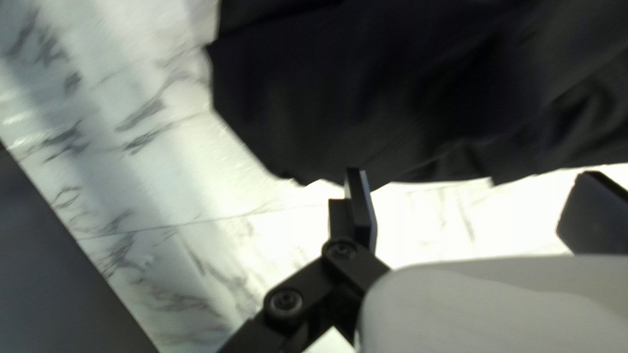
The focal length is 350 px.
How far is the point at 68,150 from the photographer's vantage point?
0.375m

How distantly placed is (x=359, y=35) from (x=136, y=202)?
298 millimetres

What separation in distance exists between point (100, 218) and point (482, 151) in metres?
0.412

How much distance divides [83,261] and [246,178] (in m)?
0.299

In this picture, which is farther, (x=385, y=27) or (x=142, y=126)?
(x=142, y=126)

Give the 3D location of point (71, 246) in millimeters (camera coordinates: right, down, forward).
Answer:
(-320, 81, 462)

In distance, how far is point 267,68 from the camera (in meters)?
0.265

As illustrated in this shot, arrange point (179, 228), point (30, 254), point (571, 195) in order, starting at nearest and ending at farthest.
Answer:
point (571, 195)
point (179, 228)
point (30, 254)

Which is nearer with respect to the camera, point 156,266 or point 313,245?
point 313,245

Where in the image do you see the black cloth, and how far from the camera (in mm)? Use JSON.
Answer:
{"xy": [392, 98], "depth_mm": 257}

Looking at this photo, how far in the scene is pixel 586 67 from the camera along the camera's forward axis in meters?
0.200

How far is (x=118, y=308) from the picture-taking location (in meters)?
0.505

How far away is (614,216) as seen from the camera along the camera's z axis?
120 mm

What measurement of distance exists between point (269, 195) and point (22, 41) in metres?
0.262

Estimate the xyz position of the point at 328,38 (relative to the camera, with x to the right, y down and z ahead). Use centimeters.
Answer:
(0.9, -10.1, 24.4)

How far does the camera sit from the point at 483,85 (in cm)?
21.7

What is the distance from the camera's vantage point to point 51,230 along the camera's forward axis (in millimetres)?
448

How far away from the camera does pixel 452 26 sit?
0.655 ft
